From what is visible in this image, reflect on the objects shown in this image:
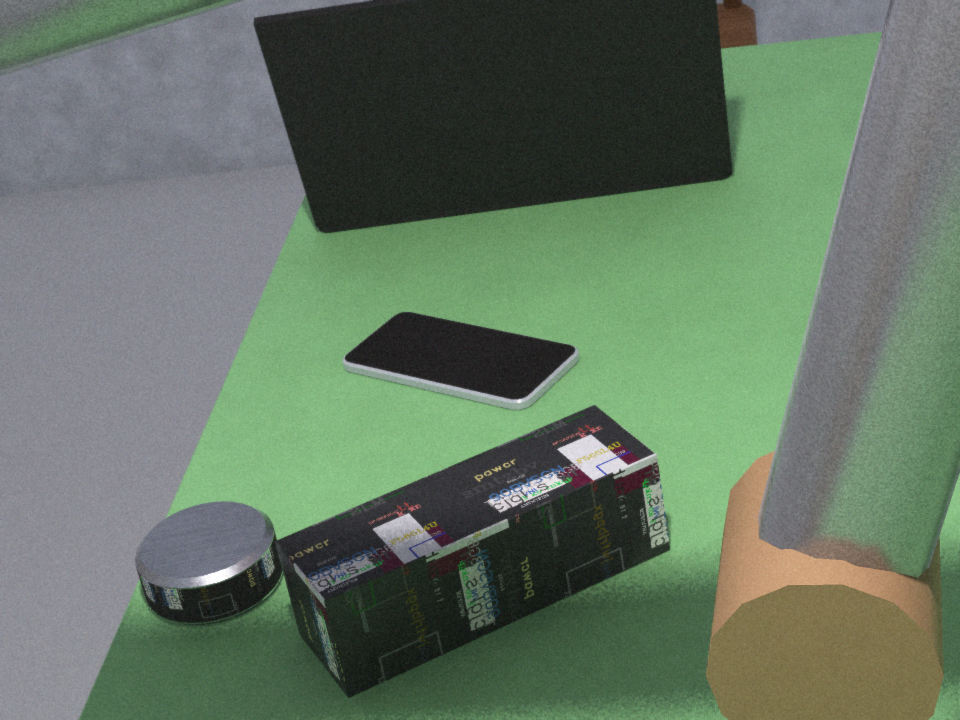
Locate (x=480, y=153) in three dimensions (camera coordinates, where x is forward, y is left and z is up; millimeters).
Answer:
(1541, 0, 161)

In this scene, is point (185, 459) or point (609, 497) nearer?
point (609, 497)

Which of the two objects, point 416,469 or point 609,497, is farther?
point 416,469

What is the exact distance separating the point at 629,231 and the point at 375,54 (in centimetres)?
23.6

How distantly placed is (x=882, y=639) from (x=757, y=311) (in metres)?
0.659

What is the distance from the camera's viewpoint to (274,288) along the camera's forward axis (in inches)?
60.31

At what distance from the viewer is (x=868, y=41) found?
1.756 meters

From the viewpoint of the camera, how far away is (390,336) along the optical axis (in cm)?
142.0

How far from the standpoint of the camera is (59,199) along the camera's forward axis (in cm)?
383.0

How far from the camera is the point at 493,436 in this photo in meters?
1.299

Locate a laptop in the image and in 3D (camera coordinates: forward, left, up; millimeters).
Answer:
(495, 103), at (1505, -12, 195)

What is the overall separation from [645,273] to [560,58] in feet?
0.569

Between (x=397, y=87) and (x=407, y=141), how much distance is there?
0.054 metres

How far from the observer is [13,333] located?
11.069ft

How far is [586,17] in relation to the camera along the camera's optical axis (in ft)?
4.748

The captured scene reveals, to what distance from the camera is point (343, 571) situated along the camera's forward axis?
3.535 ft

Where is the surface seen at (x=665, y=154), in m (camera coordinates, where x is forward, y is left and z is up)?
(1.546, -0.145, 0.160)

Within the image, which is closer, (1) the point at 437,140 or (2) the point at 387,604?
(2) the point at 387,604

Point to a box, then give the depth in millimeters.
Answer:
(473,547), 1091 millimeters
